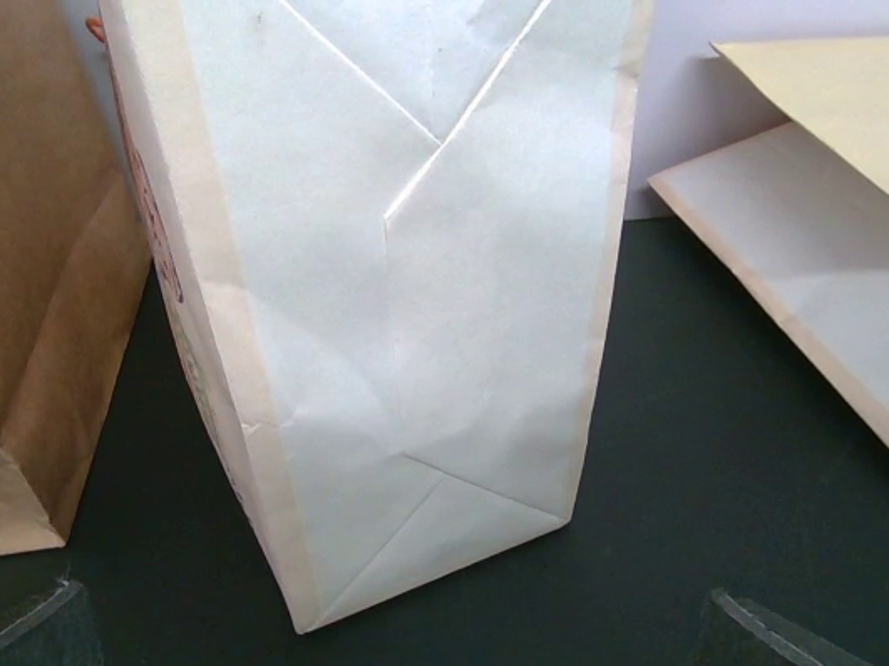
<question>As a diptych made by cutting this image in two, which panel shows the part of the plain tan bag at (x=0, y=251), right or left?</question>
<answer>left</answer>
<question>Is the plain tan bag at (x=0, y=251) closer to the image's right edge than to its left edge?</question>
<answer>no</answer>
